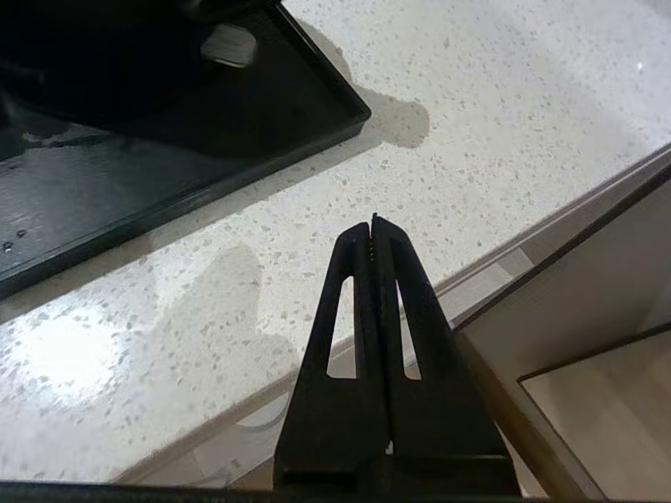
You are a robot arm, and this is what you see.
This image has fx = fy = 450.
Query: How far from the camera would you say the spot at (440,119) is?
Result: 285 millimeters
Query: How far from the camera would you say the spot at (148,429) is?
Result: 187 millimeters
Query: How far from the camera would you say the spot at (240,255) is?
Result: 229 millimeters
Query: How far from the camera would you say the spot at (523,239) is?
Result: 261 millimeters
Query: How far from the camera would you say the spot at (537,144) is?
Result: 284 millimeters
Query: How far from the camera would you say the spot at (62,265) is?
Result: 206 millimeters
